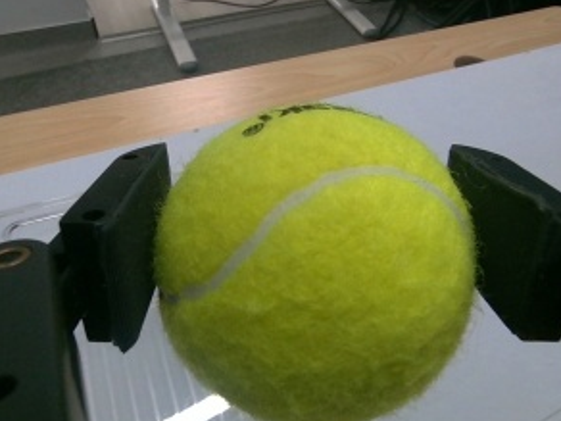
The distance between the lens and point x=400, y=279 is 3 inches.
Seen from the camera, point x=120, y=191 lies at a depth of 3 inches.
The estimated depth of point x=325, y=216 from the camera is 3 inches.
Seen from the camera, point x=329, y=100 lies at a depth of 16 inches.
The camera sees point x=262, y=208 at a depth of 3 inches.
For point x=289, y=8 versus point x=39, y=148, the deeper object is point x=289, y=8.
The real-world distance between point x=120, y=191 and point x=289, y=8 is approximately 80 inches.
